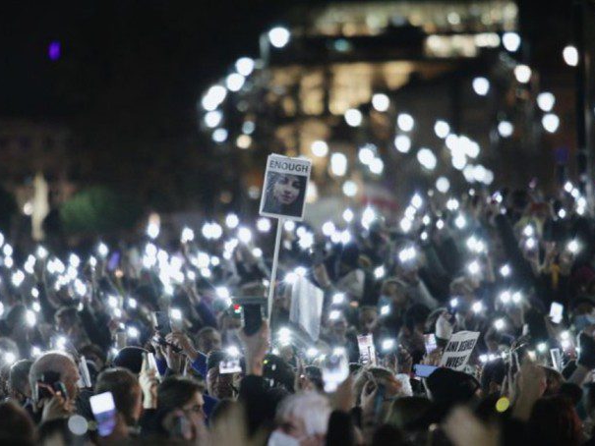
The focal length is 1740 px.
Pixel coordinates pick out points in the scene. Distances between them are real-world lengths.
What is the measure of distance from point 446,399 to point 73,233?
44.9m

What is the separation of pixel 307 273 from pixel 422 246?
1.50 m

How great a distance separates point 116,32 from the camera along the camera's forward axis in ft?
213

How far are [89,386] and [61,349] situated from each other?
56.2 inches

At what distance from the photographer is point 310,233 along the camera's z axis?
20911 millimetres

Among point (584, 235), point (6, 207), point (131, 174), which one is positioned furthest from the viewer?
point (131, 174)

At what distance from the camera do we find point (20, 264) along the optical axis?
23711 mm

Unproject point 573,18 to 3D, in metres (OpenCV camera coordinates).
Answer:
(3.52, -2.61, 22.13)

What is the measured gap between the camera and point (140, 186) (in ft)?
211

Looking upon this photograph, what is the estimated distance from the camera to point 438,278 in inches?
641

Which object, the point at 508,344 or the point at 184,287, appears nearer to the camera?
the point at 508,344

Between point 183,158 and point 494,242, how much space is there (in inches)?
1907

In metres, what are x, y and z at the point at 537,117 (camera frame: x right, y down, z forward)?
(10.05, -4.43, 72.85)

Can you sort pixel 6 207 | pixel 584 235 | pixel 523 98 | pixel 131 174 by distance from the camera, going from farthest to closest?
pixel 131 174 → pixel 6 207 → pixel 523 98 → pixel 584 235

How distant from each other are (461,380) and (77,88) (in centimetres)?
7186

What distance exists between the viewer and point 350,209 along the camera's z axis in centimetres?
2056

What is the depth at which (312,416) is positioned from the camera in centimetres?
719

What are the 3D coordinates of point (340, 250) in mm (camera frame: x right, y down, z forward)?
(448, 280, 17978)

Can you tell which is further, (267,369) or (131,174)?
(131,174)

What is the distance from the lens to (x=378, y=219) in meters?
19.5

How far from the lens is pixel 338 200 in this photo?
4884 cm

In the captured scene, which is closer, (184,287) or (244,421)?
(244,421)

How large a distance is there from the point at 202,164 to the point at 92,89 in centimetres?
672
